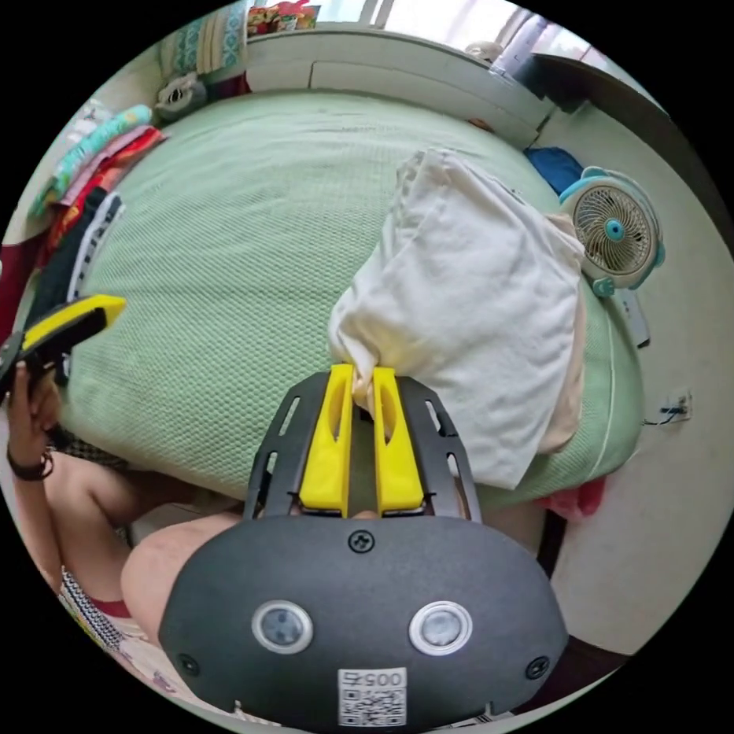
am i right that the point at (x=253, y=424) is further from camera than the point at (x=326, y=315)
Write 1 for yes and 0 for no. 0
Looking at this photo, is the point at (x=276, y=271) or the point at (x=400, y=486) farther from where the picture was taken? The point at (x=276, y=271) sits farther back.
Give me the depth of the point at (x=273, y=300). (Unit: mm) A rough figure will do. 229mm or so.
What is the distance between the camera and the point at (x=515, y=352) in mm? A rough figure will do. 156mm, roughly.
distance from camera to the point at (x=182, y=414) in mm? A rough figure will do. Around 188mm.
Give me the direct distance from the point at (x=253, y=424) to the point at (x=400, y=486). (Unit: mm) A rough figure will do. About 184mm apart.
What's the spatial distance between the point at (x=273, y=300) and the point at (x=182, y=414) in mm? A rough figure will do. It's about 164mm.
